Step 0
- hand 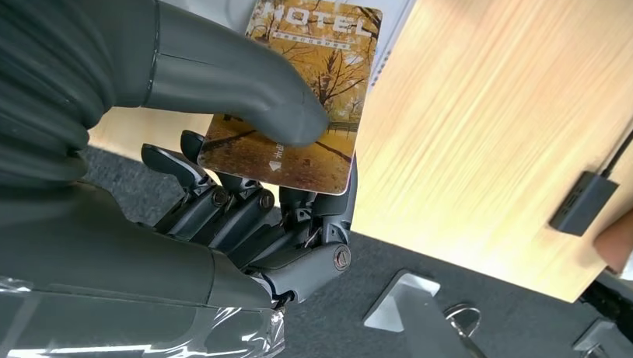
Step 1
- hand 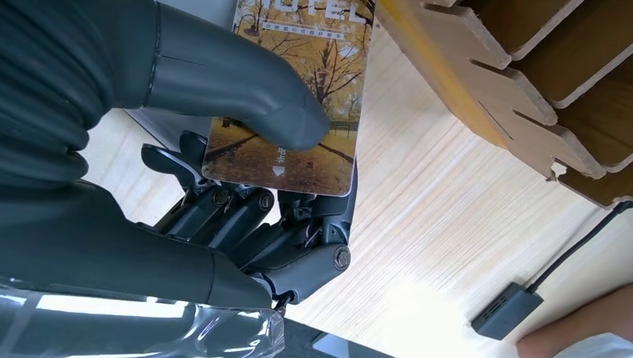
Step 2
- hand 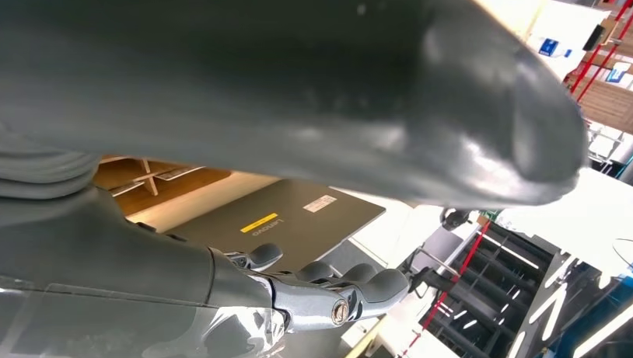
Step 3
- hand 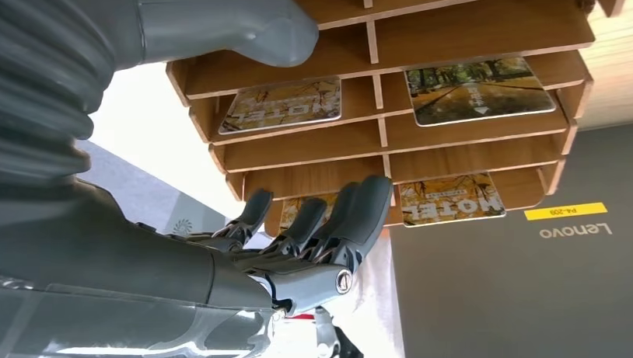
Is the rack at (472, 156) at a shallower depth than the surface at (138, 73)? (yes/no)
yes
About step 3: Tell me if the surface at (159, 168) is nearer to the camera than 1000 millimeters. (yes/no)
yes
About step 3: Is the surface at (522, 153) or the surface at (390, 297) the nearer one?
Closer: the surface at (522, 153)
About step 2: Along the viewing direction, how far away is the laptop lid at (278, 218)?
Approximately 583 millimeters.
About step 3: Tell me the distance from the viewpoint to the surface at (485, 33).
156 millimeters.
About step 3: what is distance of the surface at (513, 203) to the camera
The surface at (513, 203) sits about 210 millimeters away.
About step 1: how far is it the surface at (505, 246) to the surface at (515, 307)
Approximately 85 millimeters.
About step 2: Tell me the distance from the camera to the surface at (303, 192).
Looks like 669 millimeters.
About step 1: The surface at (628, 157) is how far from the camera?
The depth is 108 millimeters.
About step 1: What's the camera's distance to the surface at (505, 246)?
Somewhere near 318 millimeters.
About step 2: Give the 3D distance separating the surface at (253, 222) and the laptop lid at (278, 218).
My estimate is 44 millimeters.
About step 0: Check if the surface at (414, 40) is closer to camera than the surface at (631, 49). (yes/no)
yes
